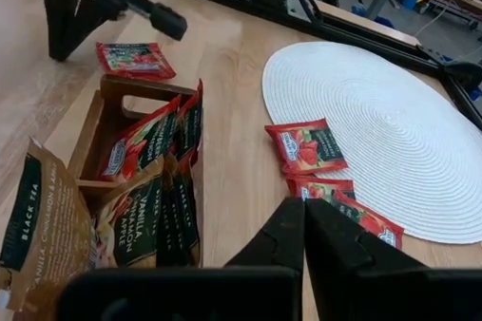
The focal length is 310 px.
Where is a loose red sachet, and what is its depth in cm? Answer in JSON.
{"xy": [136, 60], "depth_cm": 31.3}
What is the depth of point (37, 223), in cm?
11.1
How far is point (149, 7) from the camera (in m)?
0.29
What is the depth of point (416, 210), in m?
0.32
